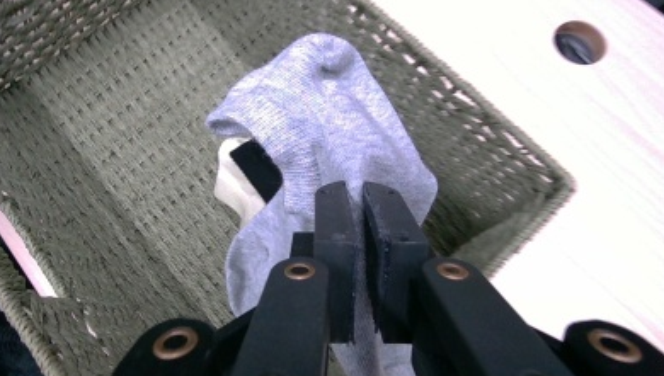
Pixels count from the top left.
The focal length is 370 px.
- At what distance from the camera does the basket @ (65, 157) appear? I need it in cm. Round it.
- about 31 cm
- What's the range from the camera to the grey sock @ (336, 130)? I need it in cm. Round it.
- about 13 cm
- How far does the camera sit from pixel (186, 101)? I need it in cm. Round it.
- about 33 cm
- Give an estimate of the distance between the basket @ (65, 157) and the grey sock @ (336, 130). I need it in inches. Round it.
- about 12 in
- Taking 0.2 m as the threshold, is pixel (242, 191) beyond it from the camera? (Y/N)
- Y
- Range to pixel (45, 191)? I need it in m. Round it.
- about 0.30 m
